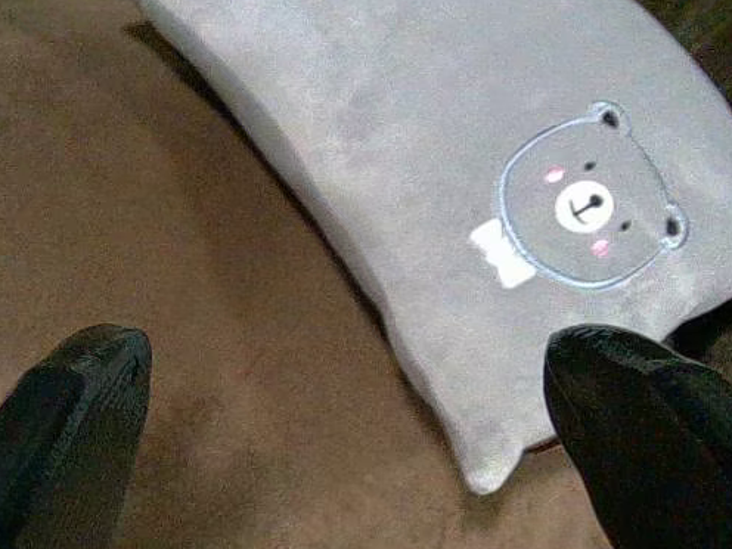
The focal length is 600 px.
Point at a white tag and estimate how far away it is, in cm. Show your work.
Position in the image: (515, 272)
Edges: (481, 226), (522, 282)
Size in pixels = sqrt((522 - 481)^2 + (282 - 226)^2) = 69 px
Actual size: about 2.6 cm
Depth = focal length * actual size / size in pixels = 600 * 2.6 / 69 = 22.6 cm
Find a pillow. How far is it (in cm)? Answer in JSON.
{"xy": [518, 163], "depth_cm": 23.4}
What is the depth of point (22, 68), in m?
0.427
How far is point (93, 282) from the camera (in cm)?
34.2
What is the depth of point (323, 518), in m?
0.295
